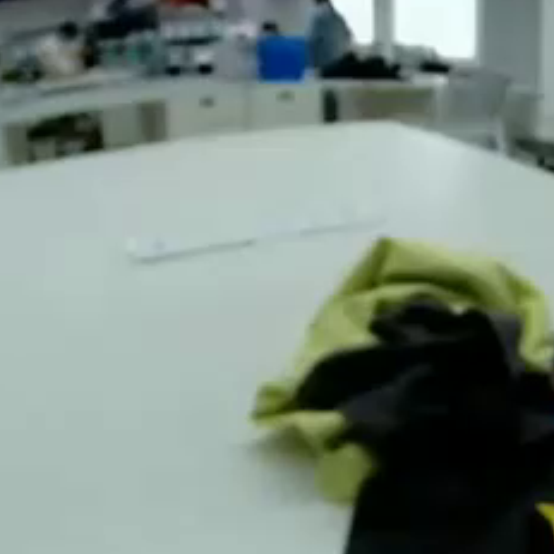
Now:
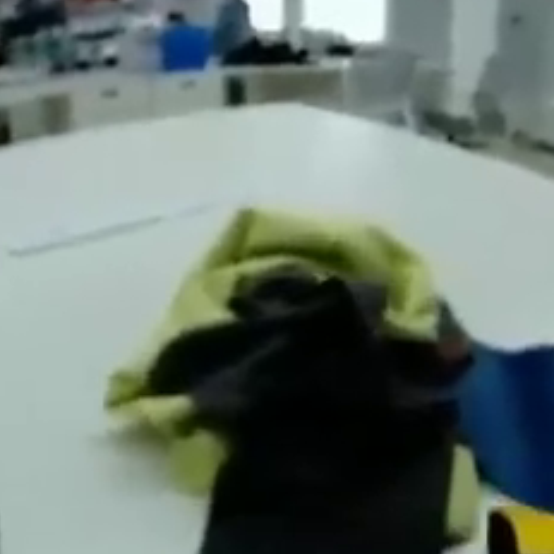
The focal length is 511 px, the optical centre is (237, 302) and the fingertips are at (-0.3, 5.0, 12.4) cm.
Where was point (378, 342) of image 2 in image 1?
[516, 375]
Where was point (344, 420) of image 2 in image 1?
[477, 443]
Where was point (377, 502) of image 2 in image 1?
[500, 521]
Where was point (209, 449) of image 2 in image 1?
[355, 463]
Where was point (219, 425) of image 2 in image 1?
[366, 442]
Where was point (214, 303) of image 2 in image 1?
[357, 326]
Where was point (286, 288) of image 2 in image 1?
[425, 316]
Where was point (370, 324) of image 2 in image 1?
[510, 358]
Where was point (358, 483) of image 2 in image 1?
[486, 501]
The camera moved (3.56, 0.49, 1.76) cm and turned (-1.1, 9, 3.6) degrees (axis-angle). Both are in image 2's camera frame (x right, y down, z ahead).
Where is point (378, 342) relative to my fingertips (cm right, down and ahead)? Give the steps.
Same point in image 1: (516, 375)
Lens distortion: too large to triangulate
Depth ≈ 21.8 cm
Right of the camera ≈ 6.2 cm
Down from the camera ≈ 1.7 cm
Offset = (right, down, depth) − fingertips = (6.2, 1.7, 21.8) − (-0.3, 5.0, 12.4) = (6.5, -3.3, 9.4) cm
Would the fingertips close on that exact spot? no
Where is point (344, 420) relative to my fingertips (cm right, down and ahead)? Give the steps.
Same point in image 1: (477, 443)
Lens distortion: too large to triangulate
Depth ≈ 21.3 cm
Right of the camera ≈ 4.6 cm
Down from the camera ≈ 5.1 cm
Offset = (right, down, depth) − fingertips = (4.6, 5.1, 21.3) − (-0.3, 5.0, 12.4) = (4.9, 0.1, 8.9) cm
Would the fingertips close on that exact spot? no
